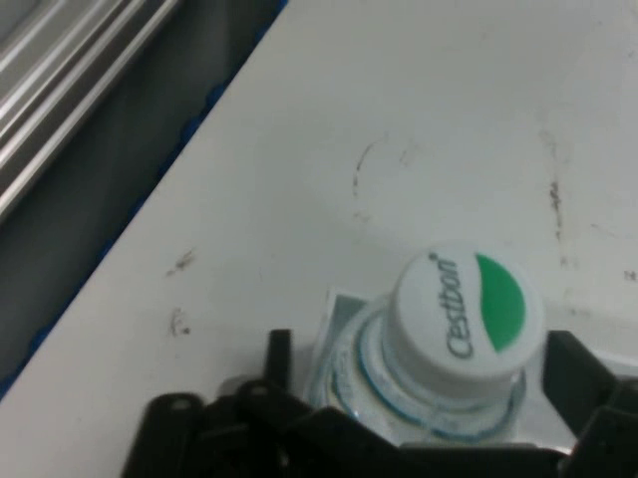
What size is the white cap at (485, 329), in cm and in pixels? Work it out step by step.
Real size ≈ 3.1 cm
Opposite edges: (392, 298), (537, 347)
Size in pixels = √((537 − 392)² + (347 − 298)²) = 153 px
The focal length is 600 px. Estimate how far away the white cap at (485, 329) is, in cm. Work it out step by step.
Depth = focal length × real size / size in pixels = 600 × 3.1 / 153 = 12.2 cm
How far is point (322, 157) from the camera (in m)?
0.377
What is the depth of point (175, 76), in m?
0.659
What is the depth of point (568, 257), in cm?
34.6
